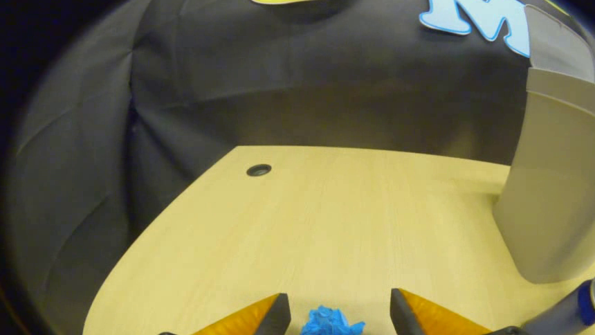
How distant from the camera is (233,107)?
544 mm

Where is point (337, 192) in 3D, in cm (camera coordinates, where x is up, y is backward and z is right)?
(-4.7, -35.5, 6.7)

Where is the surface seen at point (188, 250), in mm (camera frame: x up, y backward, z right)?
(-124, -262, -161)

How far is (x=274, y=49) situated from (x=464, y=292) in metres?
0.609

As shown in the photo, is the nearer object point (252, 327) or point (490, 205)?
point (252, 327)

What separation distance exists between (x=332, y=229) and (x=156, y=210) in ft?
2.749

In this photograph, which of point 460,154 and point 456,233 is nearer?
point 456,233

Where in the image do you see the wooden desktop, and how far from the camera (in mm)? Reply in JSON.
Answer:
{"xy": [338, 216], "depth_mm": 301}

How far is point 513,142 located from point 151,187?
1219mm

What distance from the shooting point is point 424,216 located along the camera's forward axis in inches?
10.84

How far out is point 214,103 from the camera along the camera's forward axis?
55.1 cm

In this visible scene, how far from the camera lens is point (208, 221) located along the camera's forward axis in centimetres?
32.0

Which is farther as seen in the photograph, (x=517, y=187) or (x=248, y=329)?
(x=517, y=187)

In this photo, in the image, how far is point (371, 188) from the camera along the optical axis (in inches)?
14.08

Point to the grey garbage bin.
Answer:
[570, 182]

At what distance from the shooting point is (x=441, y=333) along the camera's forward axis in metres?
0.057

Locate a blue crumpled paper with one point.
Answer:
(328, 327)

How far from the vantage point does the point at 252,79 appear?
19.53 inches

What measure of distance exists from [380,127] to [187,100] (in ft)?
1.767

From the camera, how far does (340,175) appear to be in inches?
16.00

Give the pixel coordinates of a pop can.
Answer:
(573, 310)
